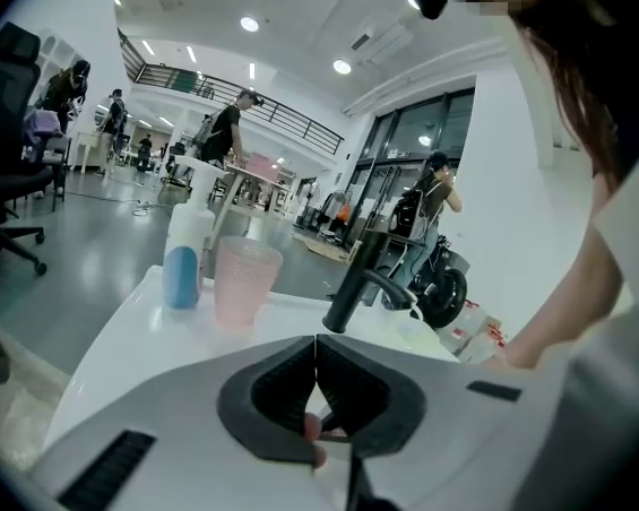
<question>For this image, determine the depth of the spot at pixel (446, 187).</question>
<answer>roughly 1.18m</answer>
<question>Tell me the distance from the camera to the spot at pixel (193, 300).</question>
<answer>roughly 0.17m</answer>
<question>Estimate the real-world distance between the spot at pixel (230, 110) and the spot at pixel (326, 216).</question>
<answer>roughly 3.98m</answer>
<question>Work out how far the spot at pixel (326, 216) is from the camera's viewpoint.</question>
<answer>roughly 5.15m</answer>
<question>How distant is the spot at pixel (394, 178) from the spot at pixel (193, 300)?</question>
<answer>roughly 4.26m</answer>
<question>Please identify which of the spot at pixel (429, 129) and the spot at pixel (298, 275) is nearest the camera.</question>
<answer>the spot at pixel (298, 275)</answer>
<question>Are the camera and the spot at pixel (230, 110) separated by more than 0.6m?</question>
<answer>yes</answer>
